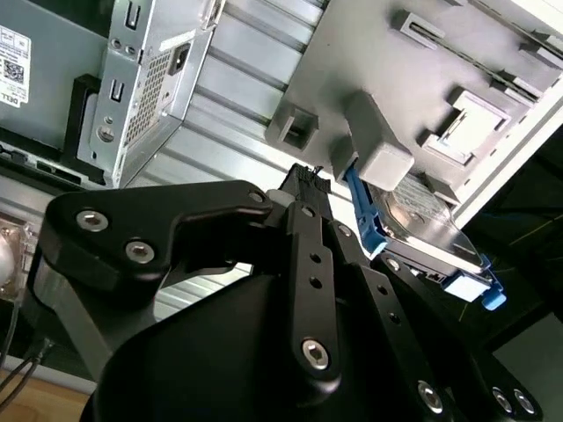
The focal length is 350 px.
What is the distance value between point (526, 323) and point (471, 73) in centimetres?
166.5

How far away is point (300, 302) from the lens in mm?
75

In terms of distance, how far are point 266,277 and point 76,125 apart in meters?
0.16

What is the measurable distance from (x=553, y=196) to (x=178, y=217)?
152.7cm

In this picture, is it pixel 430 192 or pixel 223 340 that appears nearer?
pixel 223 340

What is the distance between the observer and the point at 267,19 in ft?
1.01

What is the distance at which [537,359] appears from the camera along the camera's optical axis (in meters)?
1.47

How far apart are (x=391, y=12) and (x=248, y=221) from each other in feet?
0.90

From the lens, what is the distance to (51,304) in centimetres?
7.6

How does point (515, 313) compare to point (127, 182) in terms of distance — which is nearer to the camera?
point (127, 182)

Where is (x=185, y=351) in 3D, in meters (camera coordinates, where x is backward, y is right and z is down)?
(-0.061, -0.017, 0.025)

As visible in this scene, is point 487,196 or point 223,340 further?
point 487,196

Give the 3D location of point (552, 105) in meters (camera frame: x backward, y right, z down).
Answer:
(-0.335, 0.265, -0.101)

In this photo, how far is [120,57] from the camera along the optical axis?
168 millimetres

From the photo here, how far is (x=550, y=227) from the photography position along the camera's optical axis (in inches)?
51.88

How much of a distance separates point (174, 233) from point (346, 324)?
48 mm

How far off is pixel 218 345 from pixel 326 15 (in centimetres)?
30.8

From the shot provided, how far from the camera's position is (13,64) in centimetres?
18.7

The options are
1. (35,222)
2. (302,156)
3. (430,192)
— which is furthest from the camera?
(35,222)

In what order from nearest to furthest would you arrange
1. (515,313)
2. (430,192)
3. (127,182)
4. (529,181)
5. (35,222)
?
1. (127,182)
2. (430,192)
3. (35,222)
4. (529,181)
5. (515,313)

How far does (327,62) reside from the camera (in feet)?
1.05

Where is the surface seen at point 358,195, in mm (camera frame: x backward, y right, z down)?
(-295, 66, -12)

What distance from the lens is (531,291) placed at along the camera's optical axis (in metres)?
1.48
